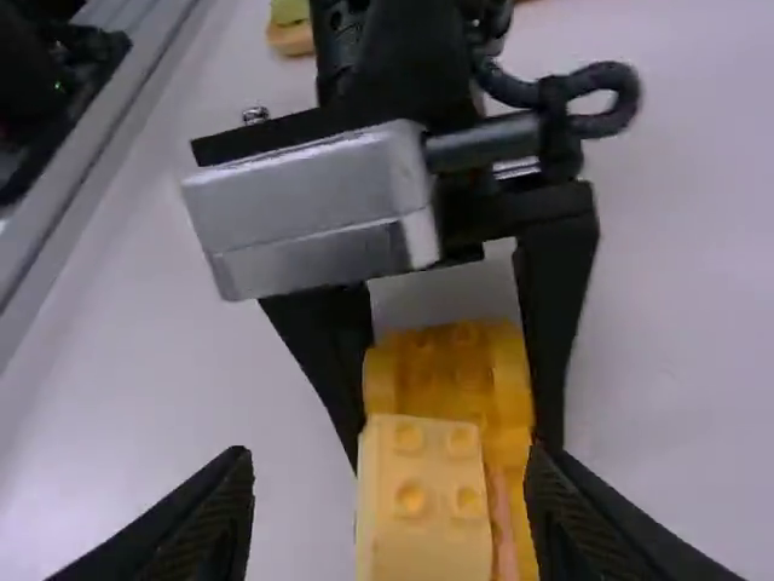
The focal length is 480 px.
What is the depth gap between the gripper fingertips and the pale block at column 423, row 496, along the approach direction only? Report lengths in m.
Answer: 0.018 metres.
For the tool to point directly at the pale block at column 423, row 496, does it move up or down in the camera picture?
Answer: Down.
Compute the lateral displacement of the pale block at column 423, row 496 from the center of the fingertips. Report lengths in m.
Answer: Right 0.008 metres.
